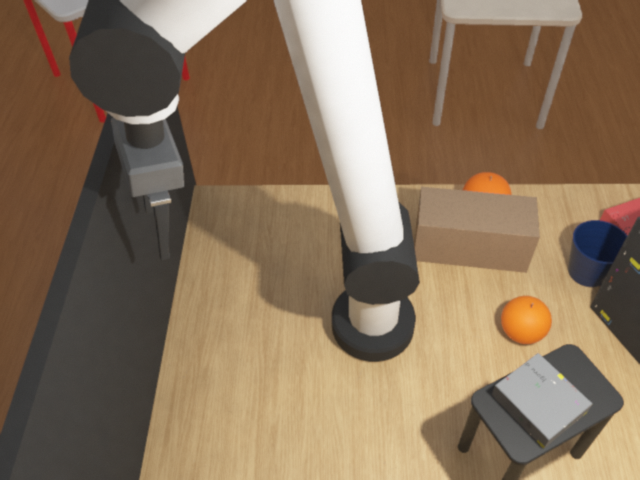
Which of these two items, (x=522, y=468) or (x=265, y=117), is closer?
(x=522, y=468)

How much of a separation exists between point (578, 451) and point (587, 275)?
289mm

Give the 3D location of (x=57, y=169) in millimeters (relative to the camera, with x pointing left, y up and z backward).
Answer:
(938, 252, -2367)

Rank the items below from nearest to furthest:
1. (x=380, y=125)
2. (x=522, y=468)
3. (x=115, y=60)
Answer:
(x=115, y=60), (x=380, y=125), (x=522, y=468)

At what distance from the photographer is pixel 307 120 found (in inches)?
98.55

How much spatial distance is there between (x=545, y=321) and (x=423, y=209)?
9.90 inches

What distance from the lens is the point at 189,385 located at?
3.199ft

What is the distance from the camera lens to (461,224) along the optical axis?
3.398 ft

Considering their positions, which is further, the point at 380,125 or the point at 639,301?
the point at 639,301

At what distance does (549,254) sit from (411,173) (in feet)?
4.041

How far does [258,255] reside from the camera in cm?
112.5

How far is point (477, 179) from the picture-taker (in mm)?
1124

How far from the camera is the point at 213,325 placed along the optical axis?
1.039m

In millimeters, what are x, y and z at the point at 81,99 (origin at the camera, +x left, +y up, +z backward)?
(940, 554, -2612)

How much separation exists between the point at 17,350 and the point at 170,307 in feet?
3.542

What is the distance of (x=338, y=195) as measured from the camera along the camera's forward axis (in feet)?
2.491

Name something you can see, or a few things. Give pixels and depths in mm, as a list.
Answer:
- box (541, 400): 752 mm

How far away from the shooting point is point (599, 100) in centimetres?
253.8
